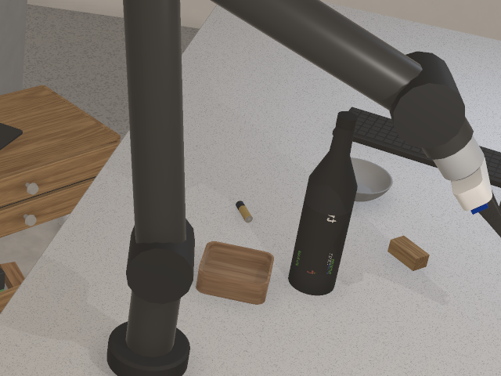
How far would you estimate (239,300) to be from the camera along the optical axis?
172.0 cm

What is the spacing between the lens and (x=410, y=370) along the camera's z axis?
1.64 metres

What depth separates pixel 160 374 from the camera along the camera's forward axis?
4.946ft

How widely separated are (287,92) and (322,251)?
0.75 meters

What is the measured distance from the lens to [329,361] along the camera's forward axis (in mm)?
1627

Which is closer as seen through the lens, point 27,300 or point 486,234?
point 27,300

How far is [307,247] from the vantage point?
172.9 centimetres

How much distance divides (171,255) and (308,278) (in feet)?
1.27

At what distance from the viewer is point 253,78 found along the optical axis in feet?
8.01

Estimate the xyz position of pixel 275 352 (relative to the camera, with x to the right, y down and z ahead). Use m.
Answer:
(0.037, 0.239, 1.627)

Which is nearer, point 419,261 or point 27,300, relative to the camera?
point 27,300

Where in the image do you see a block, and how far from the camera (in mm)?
[408,253], 1872 mm

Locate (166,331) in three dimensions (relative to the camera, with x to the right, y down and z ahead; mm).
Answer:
(-114, 194, 1505)

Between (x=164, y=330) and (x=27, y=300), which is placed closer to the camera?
(x=164, y=330)

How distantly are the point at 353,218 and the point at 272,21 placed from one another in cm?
76.9

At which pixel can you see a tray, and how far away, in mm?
[235, 272], 1781 mm

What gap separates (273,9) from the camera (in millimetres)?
1271

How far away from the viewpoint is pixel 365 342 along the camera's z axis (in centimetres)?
168.0

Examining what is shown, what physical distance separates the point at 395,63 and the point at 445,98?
0.235 ft
